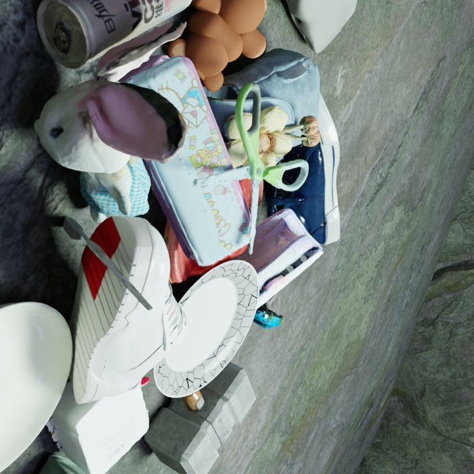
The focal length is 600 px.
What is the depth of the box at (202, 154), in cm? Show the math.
Edge pixels: (150, 61), (222, 259)
Physical size across the view ≈ 20.6 cm
Size in pixels = √((222 − 150)² + (259 − 61)²) = 211 px
Depth = focal length × physical size / size in pixels = 600 × 20.6 / 211 = 58.6 cm
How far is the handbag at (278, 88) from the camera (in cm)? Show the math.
Edge pixels: (207, 98), (320, 79)
Physical size across the view ≈ 13.0 cm
Size in pixels = √((320 − 207)² + (98 − 79)²) = 115 px
Depth = focal length × physical size / size in pixels = 600 × 13.0 / 115 = 67.8 cm
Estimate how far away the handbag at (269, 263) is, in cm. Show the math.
Edge pixels: (218, 269), (288, 208)
Physical size across the view ≈ 12.9 cm
Size in pixels = √((288 − 218)² + (269 − 208)²) = 93 px
Depth = focal length × physical size / size in pixels = 600 × 12.9 / 93 = 83.2 cm
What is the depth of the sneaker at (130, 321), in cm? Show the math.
Edge pixels: (122, 216), (118, 395)
Physical size across the view ≈ 16.8 cm
Size in pixels = √((122 − 118)² + (395 − 216)²) = 179 px
Depth = focal length × physical size / size in pixels = 600 × 16.8 / 179 = 56.3 cm
